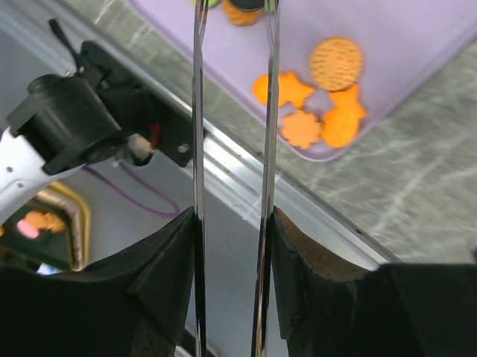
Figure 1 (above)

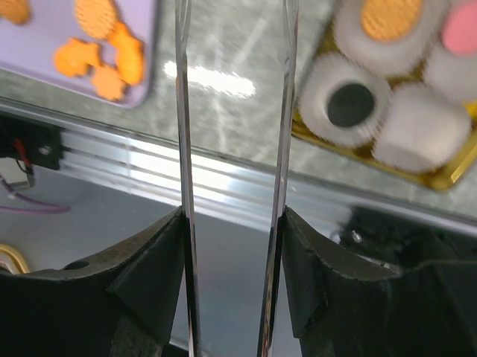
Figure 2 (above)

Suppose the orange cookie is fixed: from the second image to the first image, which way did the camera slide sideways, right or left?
left

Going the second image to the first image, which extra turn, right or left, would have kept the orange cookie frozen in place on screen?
right

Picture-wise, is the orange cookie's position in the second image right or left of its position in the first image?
left

